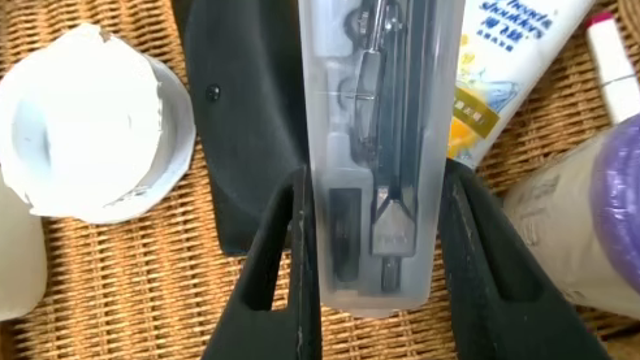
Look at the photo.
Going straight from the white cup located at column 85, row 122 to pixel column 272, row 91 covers 4.5 in.
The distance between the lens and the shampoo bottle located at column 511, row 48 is 7.8 in.
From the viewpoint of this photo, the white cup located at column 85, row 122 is 9.6 in away.
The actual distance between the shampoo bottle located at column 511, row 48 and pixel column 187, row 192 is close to 7.6 in.
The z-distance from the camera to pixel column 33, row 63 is 9.2 in.
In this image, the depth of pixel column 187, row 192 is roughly 9.9 in.
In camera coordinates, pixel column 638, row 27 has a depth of 8.1 in.
